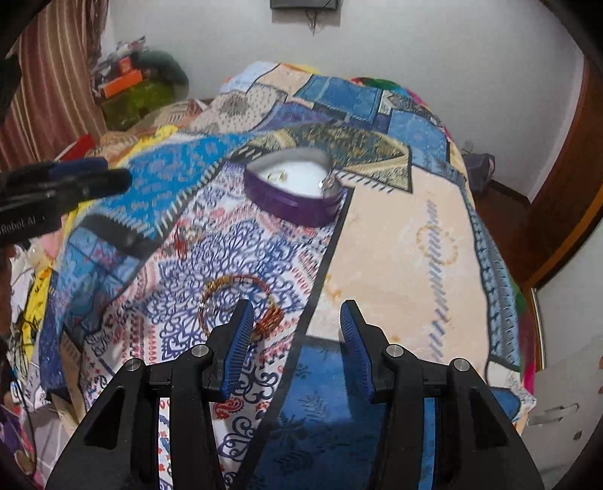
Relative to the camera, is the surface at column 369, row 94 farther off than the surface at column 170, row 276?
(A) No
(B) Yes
(B) Yes
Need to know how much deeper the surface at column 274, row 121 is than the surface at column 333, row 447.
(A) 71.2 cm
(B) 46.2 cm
(B) 46.2 cm
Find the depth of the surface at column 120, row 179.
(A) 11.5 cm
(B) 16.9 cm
(A) 11.5 cm
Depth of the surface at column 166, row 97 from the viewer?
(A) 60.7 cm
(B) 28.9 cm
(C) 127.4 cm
(C) 127.4 cm
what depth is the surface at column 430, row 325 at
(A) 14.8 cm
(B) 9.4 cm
(A) 14.8 cm
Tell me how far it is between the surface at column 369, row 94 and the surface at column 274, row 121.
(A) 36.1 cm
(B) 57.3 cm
(A) 36.1 cm
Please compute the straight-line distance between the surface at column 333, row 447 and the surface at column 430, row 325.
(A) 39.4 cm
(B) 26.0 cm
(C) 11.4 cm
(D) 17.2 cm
(C) 11.4 cm
